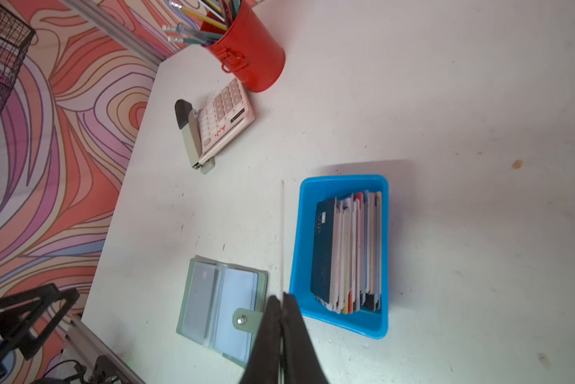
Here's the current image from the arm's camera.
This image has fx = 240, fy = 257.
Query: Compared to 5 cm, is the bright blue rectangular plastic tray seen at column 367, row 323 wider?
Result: yes
